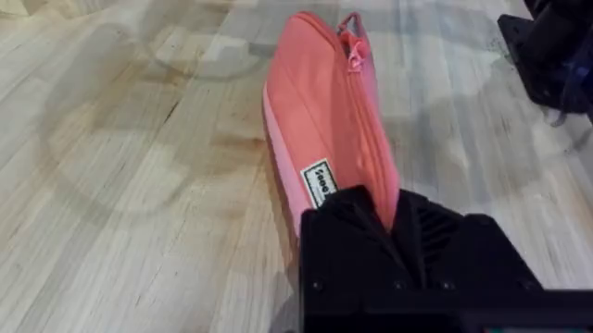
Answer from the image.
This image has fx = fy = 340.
the surface at <97, 186> observed depth: 0.254 m.
the surface at <267, 307> camera distance: 0.219 m.
camera depth of the surface at <531, 260>: 0.269 m.
depth reading for the surface at <56, 117>: 0.287 m.
the surface at <267, 174> vs the surface at <58, 19> farther: The surface at <58, 19>.
